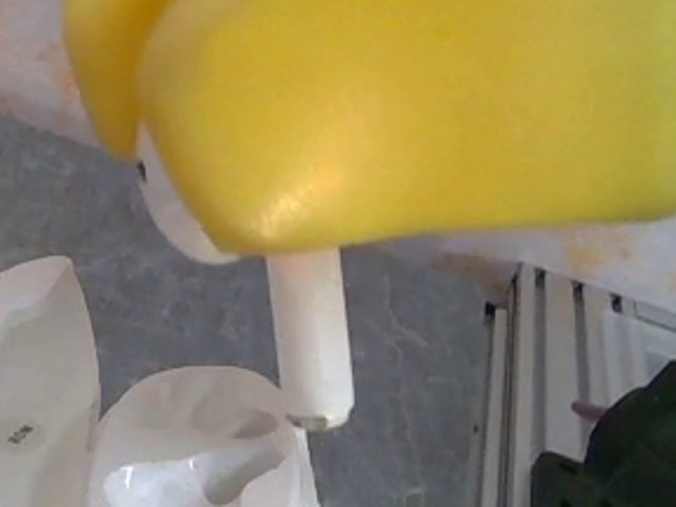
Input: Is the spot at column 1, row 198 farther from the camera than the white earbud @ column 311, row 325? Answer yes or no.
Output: yes
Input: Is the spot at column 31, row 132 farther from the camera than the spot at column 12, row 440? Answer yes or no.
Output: yes
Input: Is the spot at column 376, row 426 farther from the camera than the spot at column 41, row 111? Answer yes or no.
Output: no
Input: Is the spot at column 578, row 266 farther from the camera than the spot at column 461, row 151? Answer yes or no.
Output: yes
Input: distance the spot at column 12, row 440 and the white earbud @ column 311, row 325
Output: 3.0 centimeters
